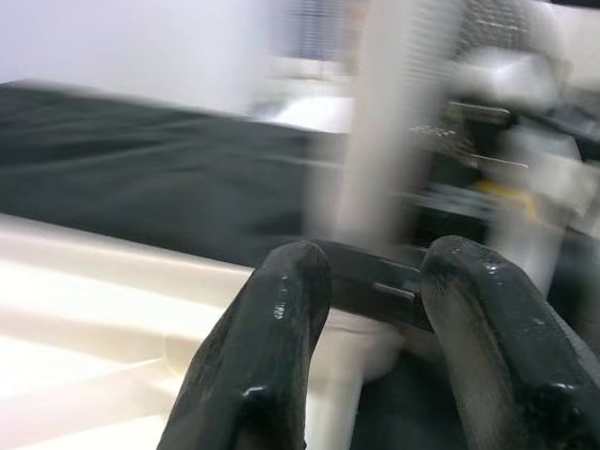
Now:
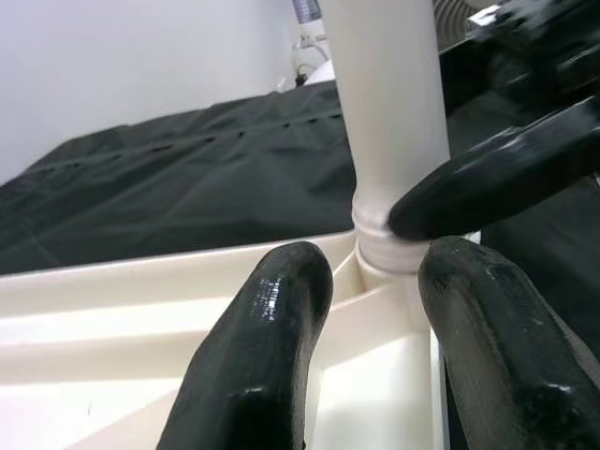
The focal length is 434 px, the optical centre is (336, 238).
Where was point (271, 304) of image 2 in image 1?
on the gripper
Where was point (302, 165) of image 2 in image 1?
[254, 199]
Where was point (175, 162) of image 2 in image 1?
[129, 151]
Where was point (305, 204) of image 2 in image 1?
[249, 237]
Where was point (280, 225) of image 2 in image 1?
[222, 249]
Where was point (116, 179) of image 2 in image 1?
[61, 146]
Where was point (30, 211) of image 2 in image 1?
out of view
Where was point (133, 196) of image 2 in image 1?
[77, 170]
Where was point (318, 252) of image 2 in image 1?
on the gripper
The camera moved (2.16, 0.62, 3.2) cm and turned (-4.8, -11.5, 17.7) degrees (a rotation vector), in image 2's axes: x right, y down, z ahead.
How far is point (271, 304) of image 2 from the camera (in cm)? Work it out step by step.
Match in image 1: it moves with the camera, so can't triangulate
Estimated depth: about 7.0 cm
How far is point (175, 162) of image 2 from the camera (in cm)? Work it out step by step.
Match in image 1: (129, 151)
Lens distortion: small
Corrected for the turn = (129, 151) rotated by (4.8, 11.5, -17.7) degrees = (204, 172)
Parallax in x = 204 - 175 = 29 px
Pixels from centre = 204 - 336 = -132 px
Depth = (focal length * move right - pixels from centre * move ahead) / parallax = (434 * 2.16 - (-132) * 3.2) / 29 = (937.44 - (-422.4)) / 29 = 1359.84 / 29 = 46.9 cm
